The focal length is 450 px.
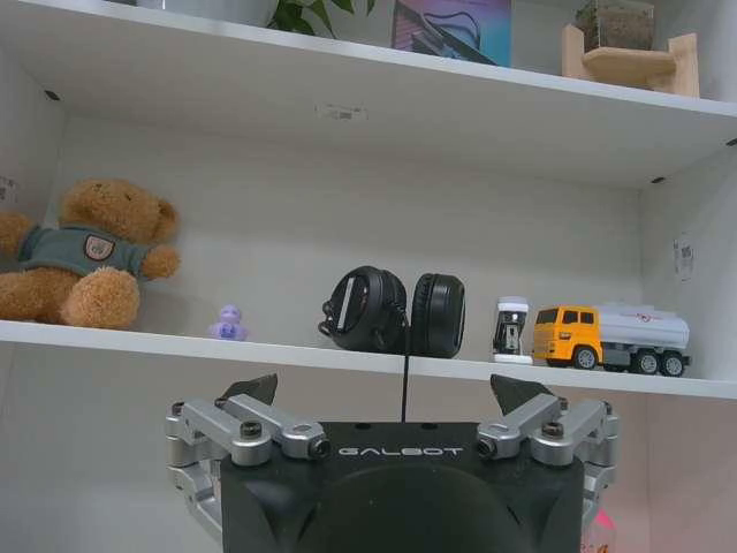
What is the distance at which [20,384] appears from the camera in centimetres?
61.8

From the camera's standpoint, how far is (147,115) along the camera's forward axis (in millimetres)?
670

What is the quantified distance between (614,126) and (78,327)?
67.4cm

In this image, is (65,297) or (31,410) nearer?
(65,297)

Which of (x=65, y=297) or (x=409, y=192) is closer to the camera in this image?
(x=65, y=297)

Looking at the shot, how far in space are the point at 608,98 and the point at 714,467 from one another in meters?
0.506

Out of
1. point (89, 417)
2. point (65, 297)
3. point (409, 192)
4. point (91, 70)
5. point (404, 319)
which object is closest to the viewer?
point (404, 319)

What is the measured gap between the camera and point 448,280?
507 millimetres

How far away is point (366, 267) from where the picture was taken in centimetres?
51.2

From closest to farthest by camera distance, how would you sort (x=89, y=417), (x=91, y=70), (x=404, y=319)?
(x=404, y=319)
(x=91, y=70)
(x=89, y=417)

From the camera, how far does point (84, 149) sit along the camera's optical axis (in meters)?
0.681

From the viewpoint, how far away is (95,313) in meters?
0.455

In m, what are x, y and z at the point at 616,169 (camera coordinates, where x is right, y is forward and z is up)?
(0.406, 0.719, 0.177)

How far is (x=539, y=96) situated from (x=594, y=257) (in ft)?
1.099

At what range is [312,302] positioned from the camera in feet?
2.267

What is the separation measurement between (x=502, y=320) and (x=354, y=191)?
322 millimetres

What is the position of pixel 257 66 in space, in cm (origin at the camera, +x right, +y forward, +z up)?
(-12.7, 53.5, 25.5)

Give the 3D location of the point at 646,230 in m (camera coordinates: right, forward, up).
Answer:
(0.482, 0.764, 0.084)

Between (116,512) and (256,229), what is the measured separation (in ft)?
1.433

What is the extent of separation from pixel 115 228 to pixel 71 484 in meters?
0.352

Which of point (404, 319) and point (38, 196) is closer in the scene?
point (404, 319)

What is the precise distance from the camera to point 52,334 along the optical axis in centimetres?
41.2

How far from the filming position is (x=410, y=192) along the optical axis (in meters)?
0.739
